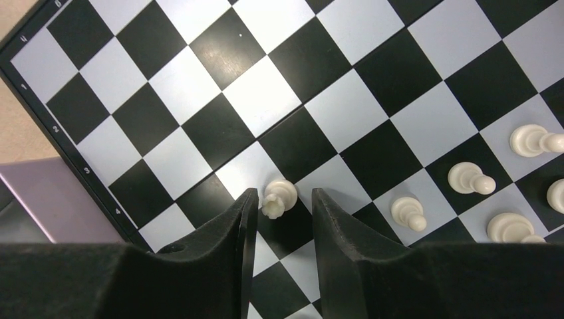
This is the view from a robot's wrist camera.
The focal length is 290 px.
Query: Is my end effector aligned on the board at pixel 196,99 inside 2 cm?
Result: no
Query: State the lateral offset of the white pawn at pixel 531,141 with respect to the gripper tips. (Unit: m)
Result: Roughly 0.116 m right for the white pawn at pixel 531,141.
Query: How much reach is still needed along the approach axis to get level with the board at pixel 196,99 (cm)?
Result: Approximately 4.7 cm.
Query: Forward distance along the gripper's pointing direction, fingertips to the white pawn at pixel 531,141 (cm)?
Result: Around 1.0 cm forward.
